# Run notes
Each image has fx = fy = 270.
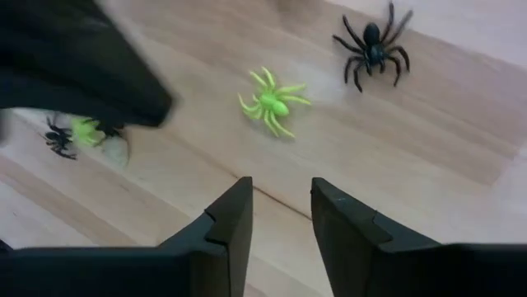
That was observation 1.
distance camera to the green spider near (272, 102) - 5.0 inches
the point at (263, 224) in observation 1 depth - 5.8 inches
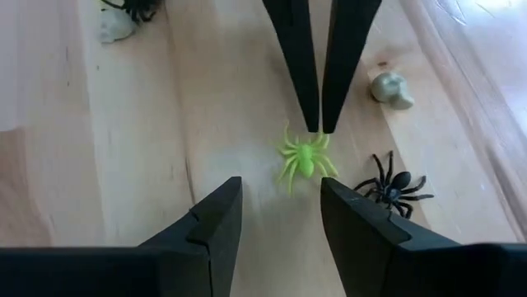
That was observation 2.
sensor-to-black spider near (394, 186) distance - 4.4 inches
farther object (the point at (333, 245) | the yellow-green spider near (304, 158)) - the yellow-green spider near (304, 158)
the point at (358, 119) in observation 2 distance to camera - 4.9 inches
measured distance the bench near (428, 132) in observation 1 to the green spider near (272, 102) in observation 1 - 2.6 inches
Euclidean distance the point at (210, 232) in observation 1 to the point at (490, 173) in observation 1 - 4.3 inches
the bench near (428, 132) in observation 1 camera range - 4.2 inches
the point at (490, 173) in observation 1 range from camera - 4.1 inches
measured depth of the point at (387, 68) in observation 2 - 5.1 inches
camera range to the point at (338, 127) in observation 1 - 4.7 inches
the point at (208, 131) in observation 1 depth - 5.7 inches
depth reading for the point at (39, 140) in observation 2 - 4.8 inches
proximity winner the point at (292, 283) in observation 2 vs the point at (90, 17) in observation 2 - the point at (292, 283) in observation 2
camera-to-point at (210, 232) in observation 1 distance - 2.5 inches
